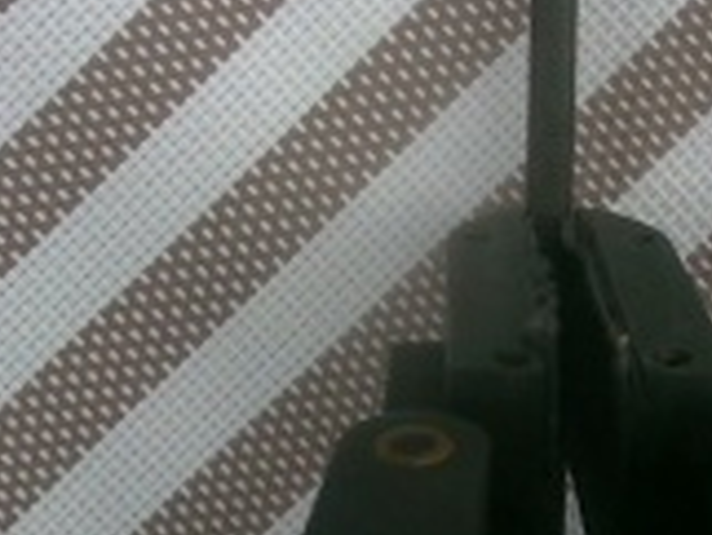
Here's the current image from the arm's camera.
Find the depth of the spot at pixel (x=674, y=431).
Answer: approximately 7.2 cm
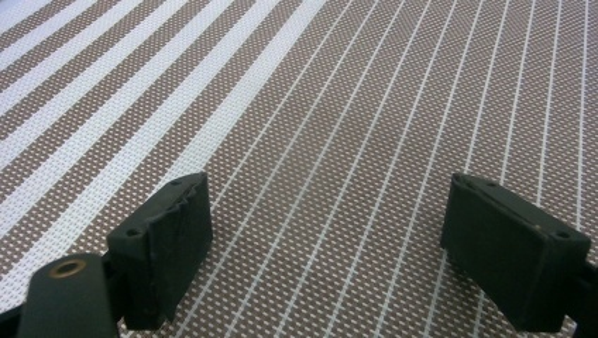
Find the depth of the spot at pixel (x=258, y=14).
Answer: approximately 16.1 cm
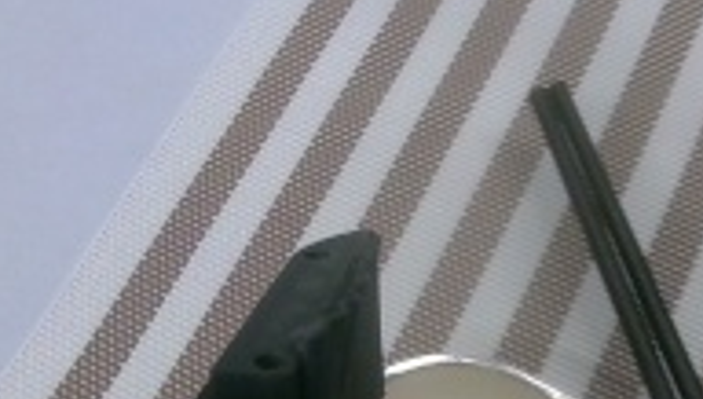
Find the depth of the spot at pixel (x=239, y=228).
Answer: approximately 20.9 cm
